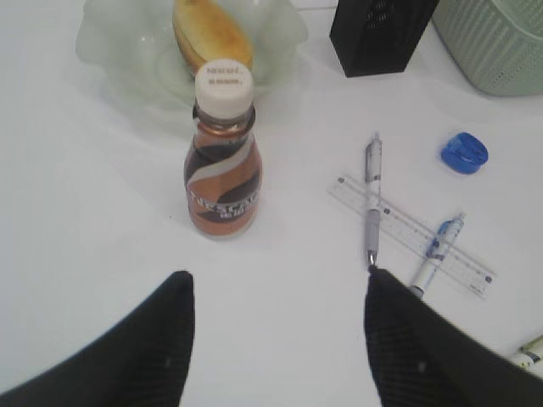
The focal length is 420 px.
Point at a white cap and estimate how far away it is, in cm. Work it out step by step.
Location: (223, 80)
Edge pixels: (223, 58), (223, 119)
Span in pixels = 119 - 58 = 61 px
Actual span: about 3.4 cm
Depth = focal length * actual span / span in pixels = 420 * 3.4 / 61 = 23.4 cm
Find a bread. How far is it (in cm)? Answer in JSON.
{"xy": [208, 36], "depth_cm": 39.4}
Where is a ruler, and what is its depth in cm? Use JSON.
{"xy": [349, 191], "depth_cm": 38.6}
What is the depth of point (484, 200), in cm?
40.6
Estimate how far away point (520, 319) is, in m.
0.35
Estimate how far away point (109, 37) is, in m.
0.41
